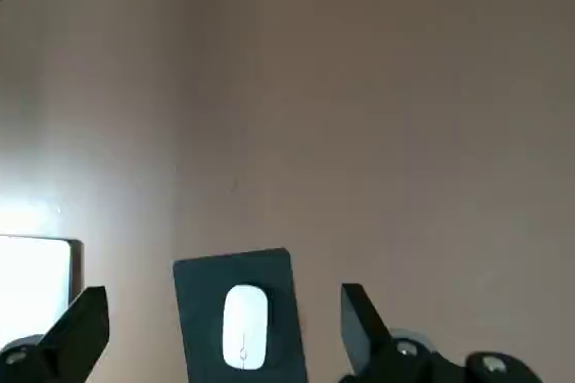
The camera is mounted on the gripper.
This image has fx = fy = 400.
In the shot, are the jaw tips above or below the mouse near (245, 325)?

The jaw tips appear above the mouse near (245, 325) in the shot.

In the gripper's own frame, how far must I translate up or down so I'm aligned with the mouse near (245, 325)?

The gripper's vertical error to the mouse near (245, 325), expressed in its own frame, is 21.8cm down.

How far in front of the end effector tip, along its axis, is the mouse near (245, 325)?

The gripper's remaining advance to be level with the mouse near (245, 325) is 33.8cm.

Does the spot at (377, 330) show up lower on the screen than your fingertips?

Yes.

